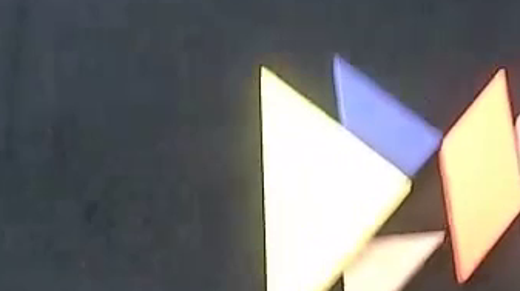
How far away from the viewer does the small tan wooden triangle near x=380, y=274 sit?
roughly 23.1 centimetres
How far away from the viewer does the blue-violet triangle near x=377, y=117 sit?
roughly 24.1 centimetres
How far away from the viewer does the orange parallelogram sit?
roughly 23.7 centimetres
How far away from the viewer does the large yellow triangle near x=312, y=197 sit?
roughly 23.5 centimetres
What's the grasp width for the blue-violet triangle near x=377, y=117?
roughly 1.9 centimetres
